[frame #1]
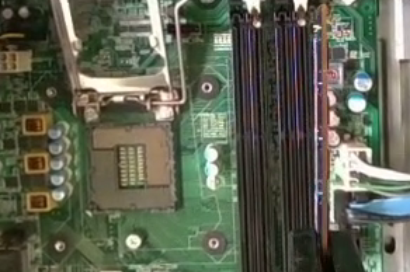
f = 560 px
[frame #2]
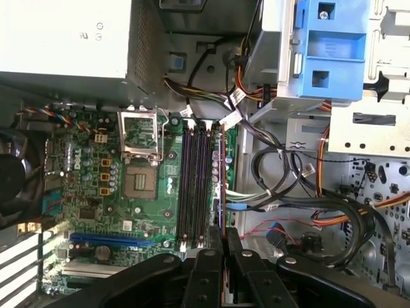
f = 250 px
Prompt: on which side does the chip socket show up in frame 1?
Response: left

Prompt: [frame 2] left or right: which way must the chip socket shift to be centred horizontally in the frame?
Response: right

